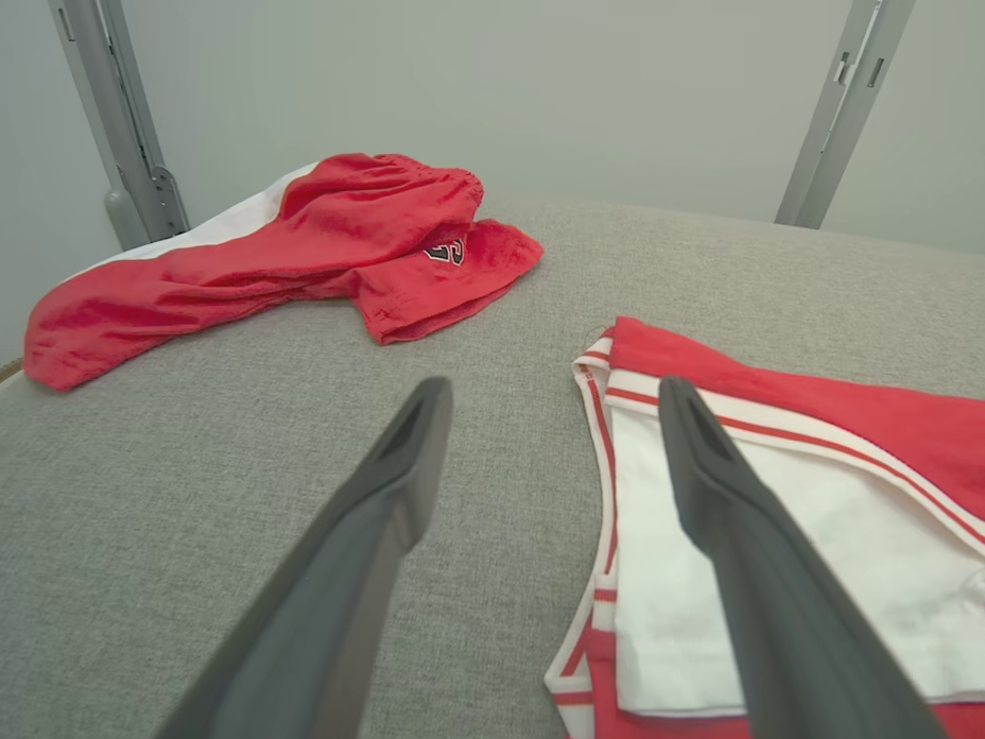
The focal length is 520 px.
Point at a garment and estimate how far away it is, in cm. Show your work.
Position in the image: (361, 231)
Opposite edges: (49, 293), (516, 228)
Span in the image = sqrt((516 - 49)**2 + (293 - 228)**2) = 472 px
Physical span ~ 27.9 cm
Depth = focal length * physical span / span in the image = 520 * 27.9 / 472 = 30.7 cm
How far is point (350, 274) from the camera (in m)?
0.289
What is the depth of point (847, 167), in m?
0.745
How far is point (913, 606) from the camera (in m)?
0.174
